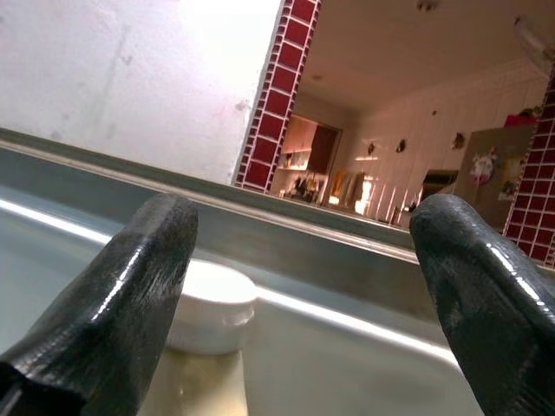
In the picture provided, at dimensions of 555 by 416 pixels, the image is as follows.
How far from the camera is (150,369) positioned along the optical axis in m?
0.073

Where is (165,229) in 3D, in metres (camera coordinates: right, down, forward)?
(-0.025, 0.006, 0.077)

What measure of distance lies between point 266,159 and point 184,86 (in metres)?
0.216

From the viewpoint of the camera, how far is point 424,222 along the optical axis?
97mm

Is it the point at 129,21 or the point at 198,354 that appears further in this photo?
the point at 129,21

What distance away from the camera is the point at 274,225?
13.8 centimetres

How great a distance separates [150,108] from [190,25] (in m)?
0.178

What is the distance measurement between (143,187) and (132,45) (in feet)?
2.035

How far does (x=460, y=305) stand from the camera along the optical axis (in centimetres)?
8.0

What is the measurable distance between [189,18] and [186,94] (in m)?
0.143

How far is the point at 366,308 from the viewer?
11.8cm

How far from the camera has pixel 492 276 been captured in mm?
68

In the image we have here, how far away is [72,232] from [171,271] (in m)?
0.090

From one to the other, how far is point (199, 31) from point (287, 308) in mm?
689

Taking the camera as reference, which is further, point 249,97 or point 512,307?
point 249,97

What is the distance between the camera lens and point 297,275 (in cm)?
13.3

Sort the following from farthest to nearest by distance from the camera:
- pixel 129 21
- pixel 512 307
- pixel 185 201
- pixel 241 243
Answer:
pixel 129 21, pixel 241 243, pixel 185 201, pixel 512 307

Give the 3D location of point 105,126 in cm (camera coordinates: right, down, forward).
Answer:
(-32.9, -14.9, 66.9)

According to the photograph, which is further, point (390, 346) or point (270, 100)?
point (270, 100)

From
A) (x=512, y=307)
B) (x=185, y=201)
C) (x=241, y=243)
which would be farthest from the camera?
(x=241, y=243)

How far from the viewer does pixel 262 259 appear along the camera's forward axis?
0.454ft

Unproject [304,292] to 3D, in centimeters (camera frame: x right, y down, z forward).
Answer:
(1.0, 3.2, 12.7)

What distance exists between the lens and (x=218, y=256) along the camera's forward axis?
0.468 ft
